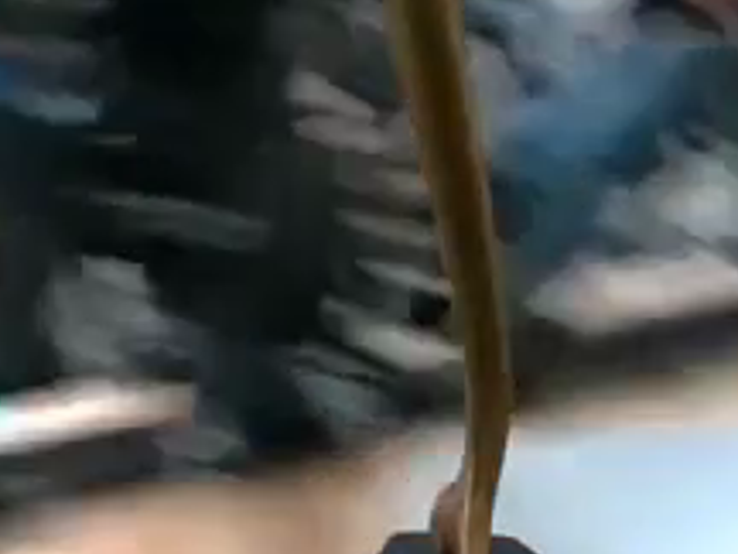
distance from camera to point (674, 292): 0.804m
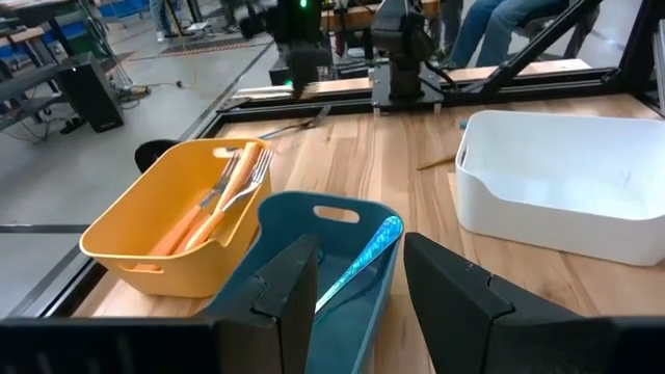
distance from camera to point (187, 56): 4.598m
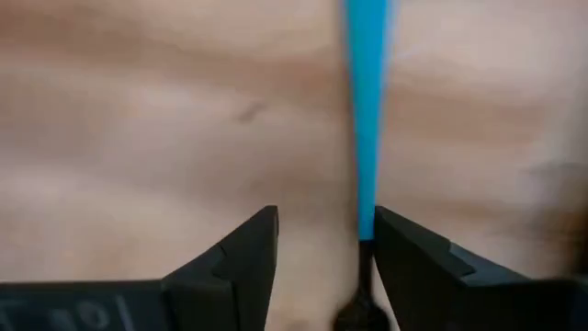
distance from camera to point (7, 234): 0.107m
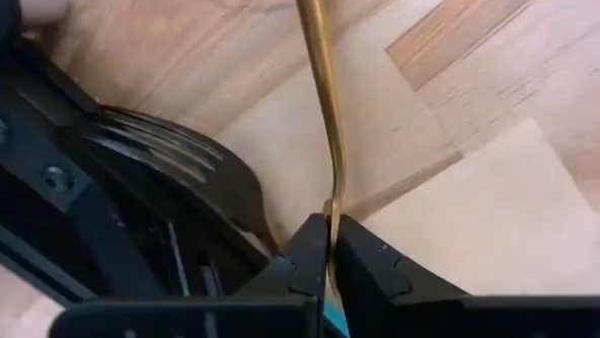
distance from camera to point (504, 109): 0.099m
